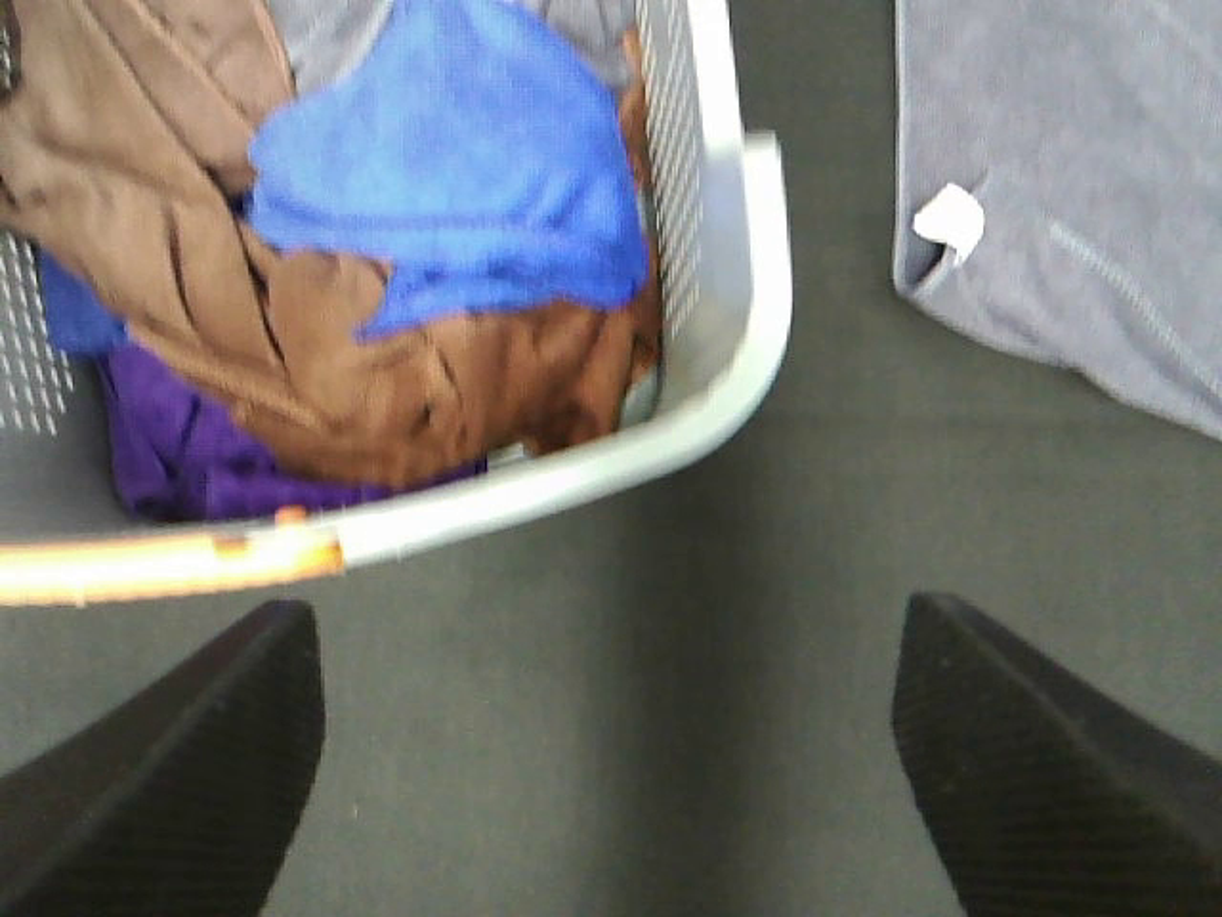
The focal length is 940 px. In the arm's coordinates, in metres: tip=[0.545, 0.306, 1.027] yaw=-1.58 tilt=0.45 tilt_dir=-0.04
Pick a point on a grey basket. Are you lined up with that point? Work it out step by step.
Grey basket: pixel (755, 287)
Spot straight below the gripper: (582, 546)
Offset right in the picture ~ 0.039 m
Offset up in the picture ~ 0.074 m
Picture right, in the arm's axes = (cos(yaw), sin(yaw)) = (cos(-1.58), sin(-1.58)) = (-0.009, -1.000)
Picture up, in the arm's axes = (-sin(yaw), cos(yaw)) = (1.000, -0.009)
Move = offset right * picture right + offset up * picture up = 0.039 * (-0.009, -1.000) + 0.074 * (1.000, -0.009) = (0.074, -0.040) m
Target = tip + move = (0.545, 0.306) + (0.074, -0.040) = (0.619, 0.266) m
Distance to move = sqrt(0.074**2 + (-0.040)**2) = 0.084 m
Lined up (within 0.02 m)? 0.084 >= 0.02, so no
